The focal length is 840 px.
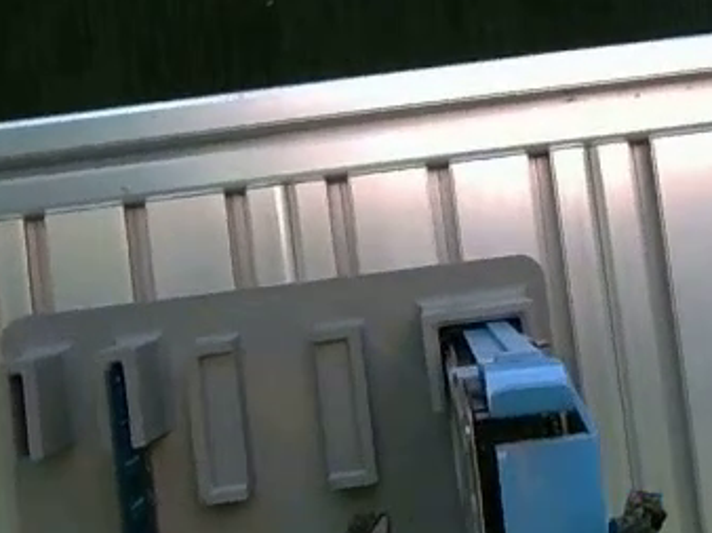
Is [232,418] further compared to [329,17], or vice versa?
[329,17]

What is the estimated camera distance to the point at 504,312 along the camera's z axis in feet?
0.921

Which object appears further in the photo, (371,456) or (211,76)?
(211,76)

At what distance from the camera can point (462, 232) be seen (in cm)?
32.0

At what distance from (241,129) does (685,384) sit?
198 mm

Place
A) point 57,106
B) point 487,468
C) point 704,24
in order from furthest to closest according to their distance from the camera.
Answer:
point 57,106
point 704,24
point 487,468

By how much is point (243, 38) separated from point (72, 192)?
0.854 meters

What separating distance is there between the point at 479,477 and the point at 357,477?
14.7 centimetres

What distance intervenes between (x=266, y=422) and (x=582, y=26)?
93.2 cm

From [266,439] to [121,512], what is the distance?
0.177ft

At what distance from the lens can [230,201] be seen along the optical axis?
1.085 ft

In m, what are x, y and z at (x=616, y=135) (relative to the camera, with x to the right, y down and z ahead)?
(0.102, -0.051, 0.314)

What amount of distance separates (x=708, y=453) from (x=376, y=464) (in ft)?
0.419

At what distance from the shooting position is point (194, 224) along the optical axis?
1.082ft

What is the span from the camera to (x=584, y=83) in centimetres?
31.4

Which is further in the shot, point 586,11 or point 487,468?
point 586,11

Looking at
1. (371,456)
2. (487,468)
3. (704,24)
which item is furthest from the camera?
(704,24)

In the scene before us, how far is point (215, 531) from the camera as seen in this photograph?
32.3 centimetres

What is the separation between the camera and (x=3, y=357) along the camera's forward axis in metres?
0.338

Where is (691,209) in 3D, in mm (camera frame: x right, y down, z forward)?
(131, -22, 311)

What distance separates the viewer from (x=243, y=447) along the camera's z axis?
0.315m

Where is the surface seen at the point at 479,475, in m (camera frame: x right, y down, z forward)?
(0.025, 0.041, 0.167)

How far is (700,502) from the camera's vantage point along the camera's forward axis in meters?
0.313
